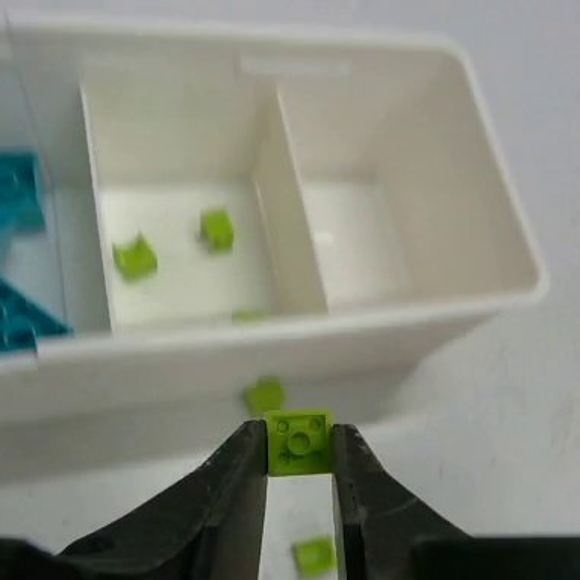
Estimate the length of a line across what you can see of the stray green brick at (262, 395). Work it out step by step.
True size: about 1.8 cm
Edges: (246, 402), (281, 388)
Size in pixels = sqrt((281 - 246)^2 + (402 - 388)^2) = 38 px
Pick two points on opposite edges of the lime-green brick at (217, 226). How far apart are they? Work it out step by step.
True size: about 2.1 cm
Edges: (217, 208), (217, 250)
Size in pixels = 250 - 208 = 42 px
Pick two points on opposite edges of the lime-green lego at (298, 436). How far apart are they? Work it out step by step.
True size: about 1.6 cm
Edges: (298, 411), (300, 475)
Size in pixels = sqrt((300 - 298)^2 + (475 - 411)^2) = 64 px
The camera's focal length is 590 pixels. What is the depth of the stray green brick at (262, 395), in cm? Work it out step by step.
Depth = focal length * true size / size in pixels = 590 * 1.8 / 38 = 27.9 cm
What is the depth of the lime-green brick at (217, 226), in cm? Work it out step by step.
Depth = focal length * true size / size in pixels = 590 * 2.1 / 42 = 29.5 cm
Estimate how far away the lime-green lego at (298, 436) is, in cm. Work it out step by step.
Depth = focal length * true size / size in pixels = 590 * 1.6 / 64 = 14.8 cm
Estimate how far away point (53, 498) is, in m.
0.258
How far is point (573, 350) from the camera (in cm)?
36.0
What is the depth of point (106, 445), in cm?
27.1
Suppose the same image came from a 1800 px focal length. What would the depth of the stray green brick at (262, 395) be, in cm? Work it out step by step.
Depth = focal length * true size / size in pixels = 1800 * 1.8 / 38 = 85.3 cm
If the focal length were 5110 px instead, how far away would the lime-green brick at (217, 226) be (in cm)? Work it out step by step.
Depth = focal length * true size / size in pixels = 5110 * 2.1 / 42 = 255.5 cm
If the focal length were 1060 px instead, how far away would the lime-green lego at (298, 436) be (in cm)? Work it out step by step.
Depth = focal length * true size / size in pixels = 1060 * 1.6 / 64 = 26.5 cm
